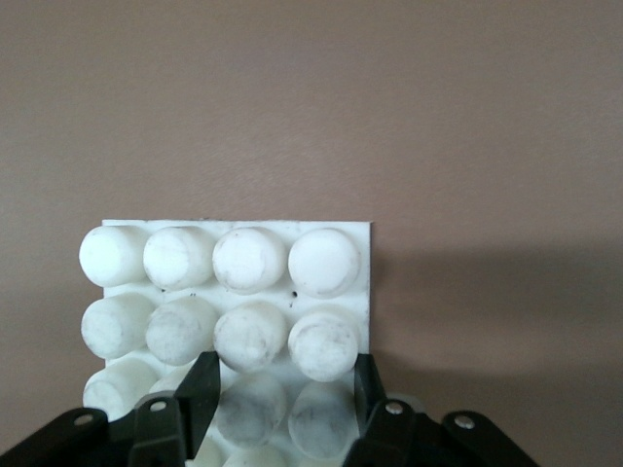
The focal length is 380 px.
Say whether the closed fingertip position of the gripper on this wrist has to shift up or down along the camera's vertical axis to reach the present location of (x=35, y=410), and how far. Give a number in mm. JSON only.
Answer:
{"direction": "down", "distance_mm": 36}

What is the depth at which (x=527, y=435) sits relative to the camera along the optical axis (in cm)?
15.2

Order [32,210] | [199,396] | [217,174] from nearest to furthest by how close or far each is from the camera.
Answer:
[199,396] → [217,174] → [32,210]

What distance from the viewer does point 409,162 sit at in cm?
15.9

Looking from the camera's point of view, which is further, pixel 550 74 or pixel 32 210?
pixel 32 210

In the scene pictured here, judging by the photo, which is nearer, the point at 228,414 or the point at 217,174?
the point at 228,414

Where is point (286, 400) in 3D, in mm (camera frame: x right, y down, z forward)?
(-12, 72, 164)

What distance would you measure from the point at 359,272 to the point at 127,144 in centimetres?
13.2

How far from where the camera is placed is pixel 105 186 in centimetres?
19.1

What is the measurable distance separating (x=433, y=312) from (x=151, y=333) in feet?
0.391

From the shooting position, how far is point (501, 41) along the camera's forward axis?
14.9 cm

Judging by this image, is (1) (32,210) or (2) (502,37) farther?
(1) (32,210)

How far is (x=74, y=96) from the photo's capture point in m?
0.194

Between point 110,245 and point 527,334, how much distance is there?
176 mm

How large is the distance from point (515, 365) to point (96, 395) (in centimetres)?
17.6

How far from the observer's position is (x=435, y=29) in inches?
6.09

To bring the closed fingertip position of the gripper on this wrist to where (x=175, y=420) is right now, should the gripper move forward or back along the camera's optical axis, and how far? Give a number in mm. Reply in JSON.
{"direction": "back", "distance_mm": 58}

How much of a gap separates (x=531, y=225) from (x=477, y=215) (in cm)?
2.0

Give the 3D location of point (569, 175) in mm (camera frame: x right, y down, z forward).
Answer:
(100, -23, 145)

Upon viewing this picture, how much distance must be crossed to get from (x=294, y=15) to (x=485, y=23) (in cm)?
8.1

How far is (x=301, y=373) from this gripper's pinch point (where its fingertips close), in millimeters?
6

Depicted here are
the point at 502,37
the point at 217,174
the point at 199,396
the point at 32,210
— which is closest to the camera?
the point at 199,396

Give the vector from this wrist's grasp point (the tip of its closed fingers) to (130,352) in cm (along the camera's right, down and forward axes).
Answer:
(-7.4, -0.5, 0.9)

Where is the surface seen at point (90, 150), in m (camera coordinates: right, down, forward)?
(-0.115, -0.044, 0.192)

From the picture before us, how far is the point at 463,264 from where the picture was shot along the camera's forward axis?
0.509ft

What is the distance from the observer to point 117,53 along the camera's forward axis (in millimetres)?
187

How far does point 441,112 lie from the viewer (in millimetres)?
155
